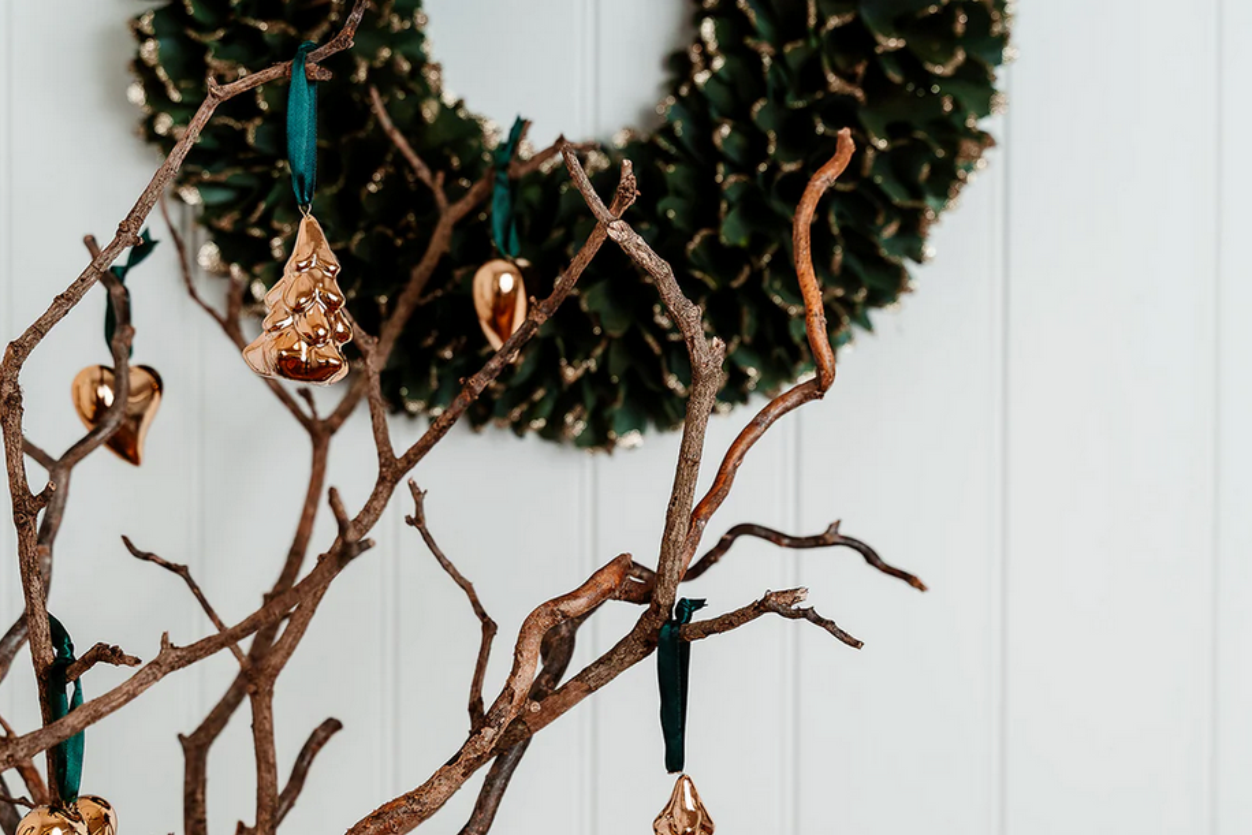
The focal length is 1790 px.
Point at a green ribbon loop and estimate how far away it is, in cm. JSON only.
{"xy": [62, 709], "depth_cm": 73.2}
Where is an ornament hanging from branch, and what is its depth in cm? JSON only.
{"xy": [308, 265], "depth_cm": 73.6}
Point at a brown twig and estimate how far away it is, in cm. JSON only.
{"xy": [815, 335], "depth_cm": 71.6}
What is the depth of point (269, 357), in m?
0.738
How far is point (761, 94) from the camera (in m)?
0.956
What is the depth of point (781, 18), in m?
0.955
